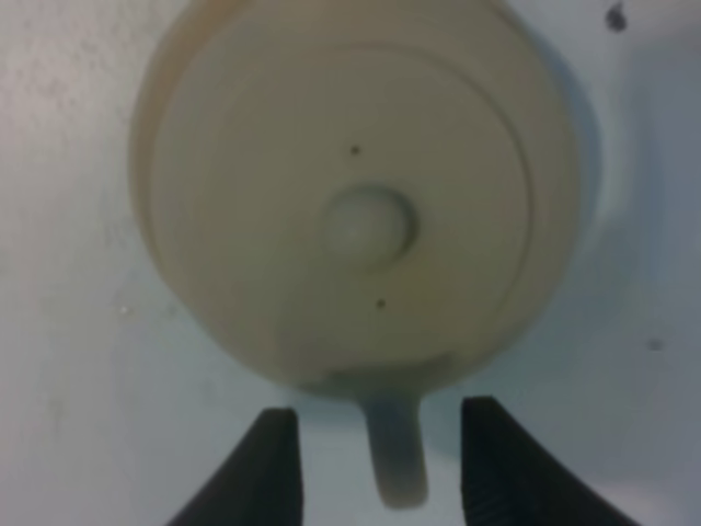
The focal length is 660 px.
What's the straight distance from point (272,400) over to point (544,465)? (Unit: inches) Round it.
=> 4
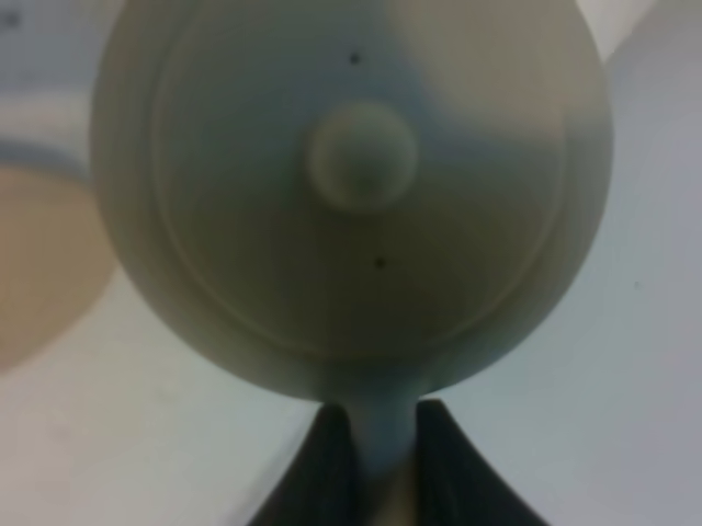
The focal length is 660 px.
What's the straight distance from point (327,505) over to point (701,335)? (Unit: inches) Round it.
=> 14
